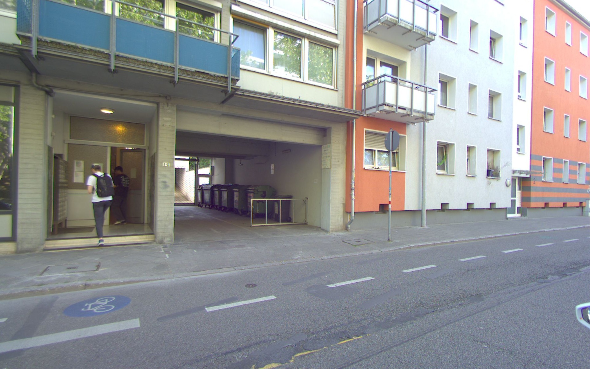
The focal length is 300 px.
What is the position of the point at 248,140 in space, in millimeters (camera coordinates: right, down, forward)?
(-2275, -2062, 14068)

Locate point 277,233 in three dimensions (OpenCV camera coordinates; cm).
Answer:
(-61, 134, 906)

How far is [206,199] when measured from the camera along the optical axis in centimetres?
1842

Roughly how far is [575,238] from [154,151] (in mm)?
13087

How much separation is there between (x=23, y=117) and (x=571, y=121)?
27280mm

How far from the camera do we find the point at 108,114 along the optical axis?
29.2 ft

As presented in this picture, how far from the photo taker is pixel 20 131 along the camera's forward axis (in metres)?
6.11

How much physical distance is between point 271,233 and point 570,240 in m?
9.40

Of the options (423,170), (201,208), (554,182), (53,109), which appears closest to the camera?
(53,109)

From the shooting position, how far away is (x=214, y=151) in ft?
46.4

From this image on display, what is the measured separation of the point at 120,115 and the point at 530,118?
1990 cm

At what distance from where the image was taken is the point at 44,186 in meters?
6.59

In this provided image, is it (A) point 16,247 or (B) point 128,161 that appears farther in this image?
(B) point 128,161

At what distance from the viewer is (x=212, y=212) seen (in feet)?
47.5

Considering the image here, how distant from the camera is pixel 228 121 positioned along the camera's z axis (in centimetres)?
885

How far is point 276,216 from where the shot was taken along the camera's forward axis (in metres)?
12.2

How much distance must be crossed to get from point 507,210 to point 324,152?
12.6 meters

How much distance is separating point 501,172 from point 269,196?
11.8 m

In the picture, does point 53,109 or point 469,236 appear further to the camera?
point 469,236

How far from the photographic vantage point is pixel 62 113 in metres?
8.39

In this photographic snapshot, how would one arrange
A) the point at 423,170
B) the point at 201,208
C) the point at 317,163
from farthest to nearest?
the point at 201,208, the point at 423,170, the point at 317,163

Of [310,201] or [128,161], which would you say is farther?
[310,201]

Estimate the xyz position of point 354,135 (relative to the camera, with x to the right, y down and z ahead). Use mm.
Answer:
(1966, -1673, 10363)
